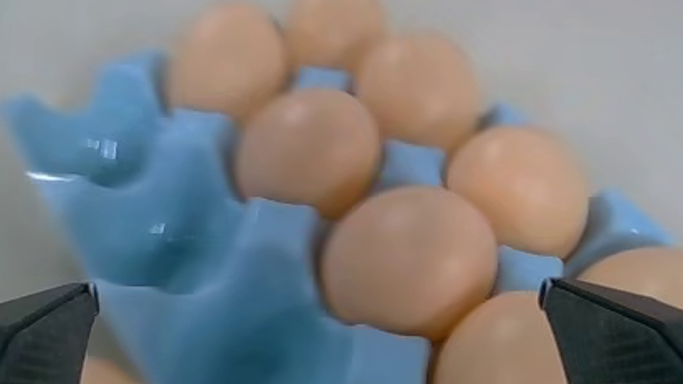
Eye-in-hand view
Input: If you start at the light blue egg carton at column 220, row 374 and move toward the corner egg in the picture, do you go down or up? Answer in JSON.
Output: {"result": "up"}
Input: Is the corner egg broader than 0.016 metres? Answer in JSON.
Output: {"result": true}
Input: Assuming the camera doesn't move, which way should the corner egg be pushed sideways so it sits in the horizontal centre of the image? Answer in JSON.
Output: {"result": "right"}
